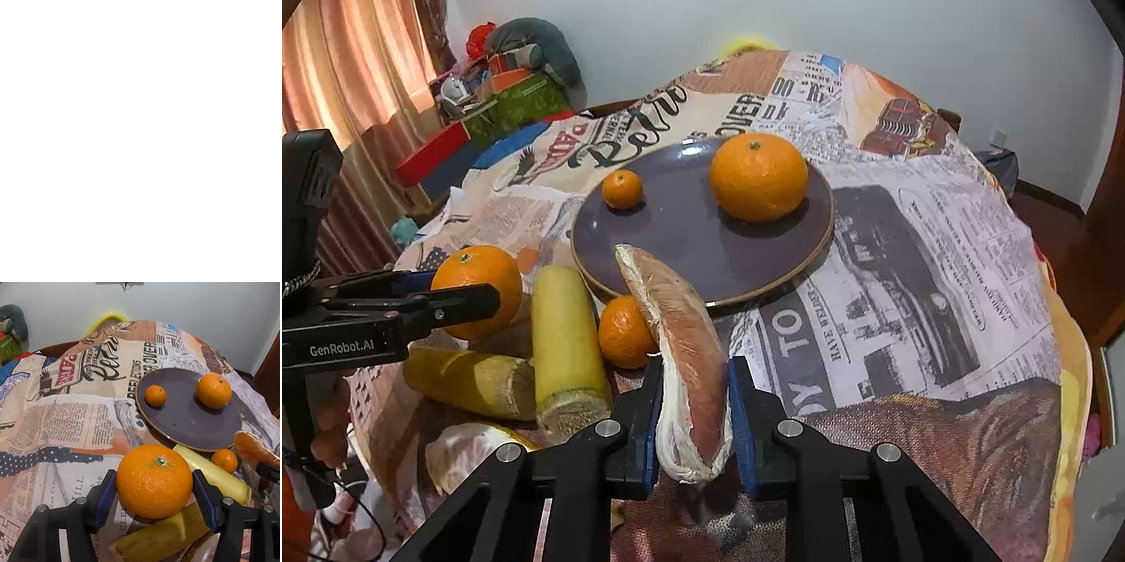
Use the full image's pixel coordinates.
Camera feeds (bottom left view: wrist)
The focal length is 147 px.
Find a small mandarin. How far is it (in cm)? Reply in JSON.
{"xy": [155, 395], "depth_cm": 20.9}
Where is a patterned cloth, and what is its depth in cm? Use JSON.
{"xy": [60, 429], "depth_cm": 16.6}
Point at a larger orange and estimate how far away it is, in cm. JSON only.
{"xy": [214, 390], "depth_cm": 21.8}
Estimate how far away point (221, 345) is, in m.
1.427
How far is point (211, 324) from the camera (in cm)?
117.6
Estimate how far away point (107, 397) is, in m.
0.214
